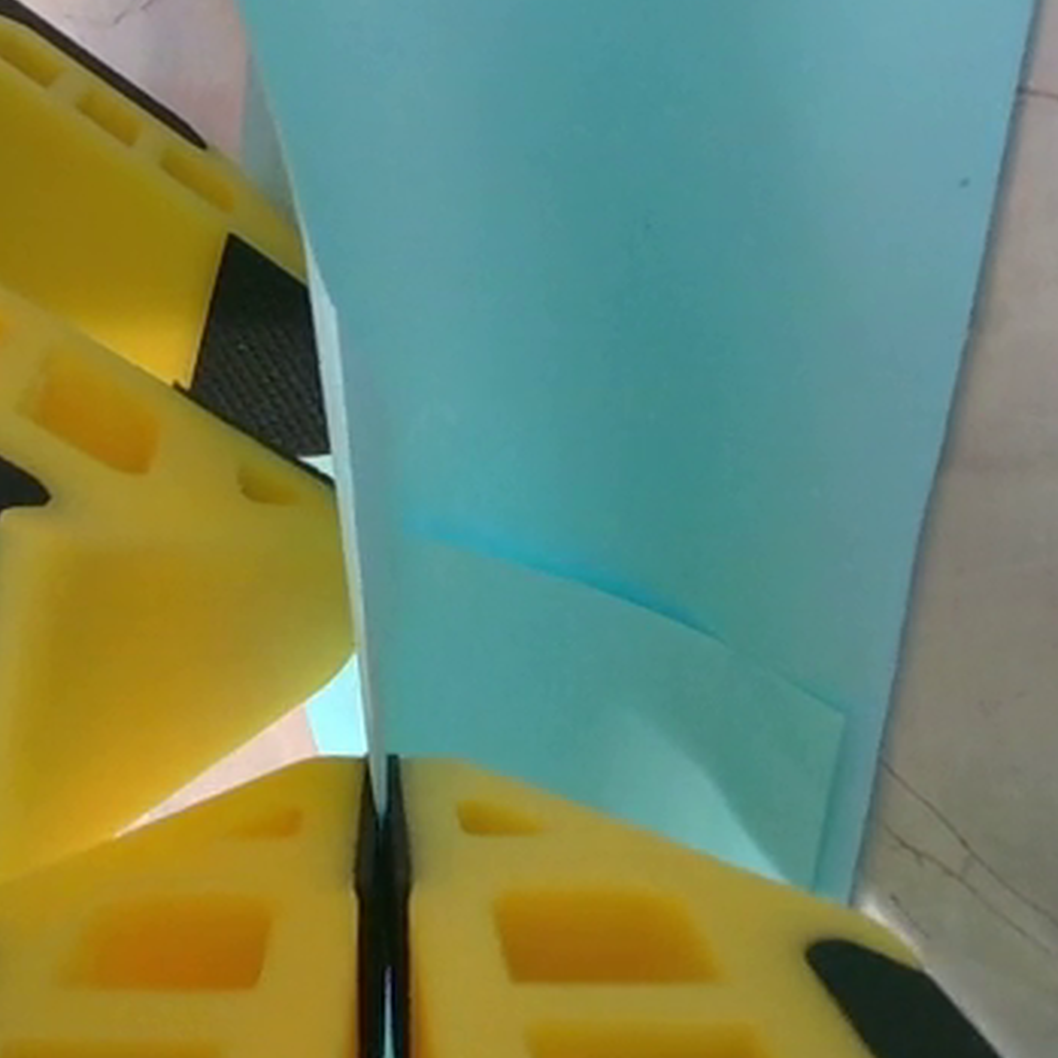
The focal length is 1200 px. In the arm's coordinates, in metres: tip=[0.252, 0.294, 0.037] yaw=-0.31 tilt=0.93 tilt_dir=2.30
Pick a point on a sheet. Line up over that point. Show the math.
Sheet: at (686, 183)
Going straight down, the gripper lands at: (588, 741)
Error right in the picture ≈ 0.010 m
Error up in the picture ≈ 0.050 m
Picture right, in the arm's axes = (cos(yaw), sin(yaw)) = (cos(-0.31), sin(-0.31)) = (0.952, -0.305)
Picture up, in the arm's axes = (-sin(yaw), cos(yaw)) = (0.305, 0.952)
Move = error right * picture right + error up * picture up = 0.010 * (0.952, -0.305) + 0.050 * (0.305, 0.952) = (0.025, 0.045) m
Goal = tip + move = (0.252, 0.294) + (0.025, 0.045) = (0.277, 0.339) m
Length of the move = sqrt(0.025^2 + 0.045^2) = 0.051 m
Lined up to begin with (within 0.02 m)? 0.051 >= 0.02, so no
